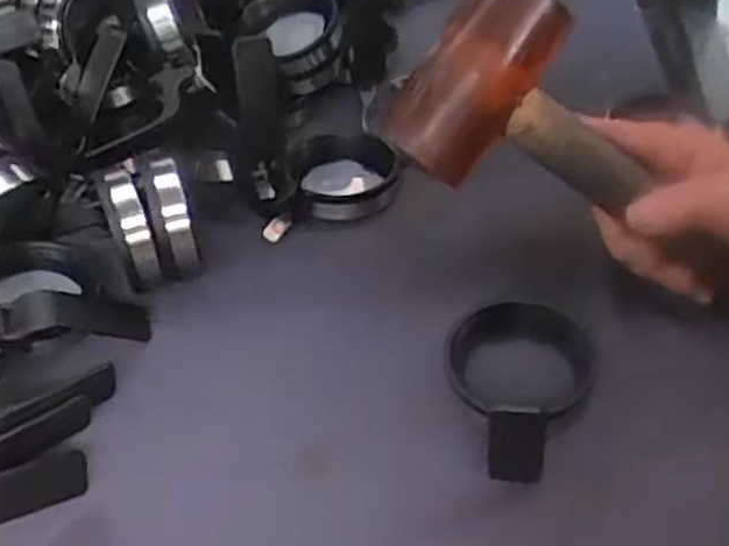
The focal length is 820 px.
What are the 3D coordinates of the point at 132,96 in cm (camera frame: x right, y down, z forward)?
(-16.0, -12.2, 56.3)

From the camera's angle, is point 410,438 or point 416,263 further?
point 416,263

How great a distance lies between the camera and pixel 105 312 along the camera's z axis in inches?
17.21

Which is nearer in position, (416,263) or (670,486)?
(670,486)

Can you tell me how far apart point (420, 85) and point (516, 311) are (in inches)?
4.85

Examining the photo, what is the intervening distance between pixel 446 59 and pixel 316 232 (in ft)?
0.486

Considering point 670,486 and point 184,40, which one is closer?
point 670,486

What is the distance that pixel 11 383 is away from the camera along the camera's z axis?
1.418ft

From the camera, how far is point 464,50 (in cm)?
39.0

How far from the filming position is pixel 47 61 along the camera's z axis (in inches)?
21.47

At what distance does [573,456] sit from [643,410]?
4.3 centimetres

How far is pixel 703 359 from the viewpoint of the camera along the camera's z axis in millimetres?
401

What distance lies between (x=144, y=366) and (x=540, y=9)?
0.271 m

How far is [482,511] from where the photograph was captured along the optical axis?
0.364m

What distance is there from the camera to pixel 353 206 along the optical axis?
0.489 m

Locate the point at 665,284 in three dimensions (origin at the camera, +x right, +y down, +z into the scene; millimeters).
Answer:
(153, 6, 417)

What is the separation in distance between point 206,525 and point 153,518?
2.5cm

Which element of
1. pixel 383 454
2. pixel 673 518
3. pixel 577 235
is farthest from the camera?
pixel 577 235

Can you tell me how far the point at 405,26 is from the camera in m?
0.674

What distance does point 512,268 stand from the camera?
0.454m

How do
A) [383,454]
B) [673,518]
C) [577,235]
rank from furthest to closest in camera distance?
[577,235] > [383,454] > [673,518]

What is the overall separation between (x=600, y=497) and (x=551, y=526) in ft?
0.085

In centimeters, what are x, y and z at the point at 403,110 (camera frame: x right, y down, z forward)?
(1.9, -8.0, 40.3)
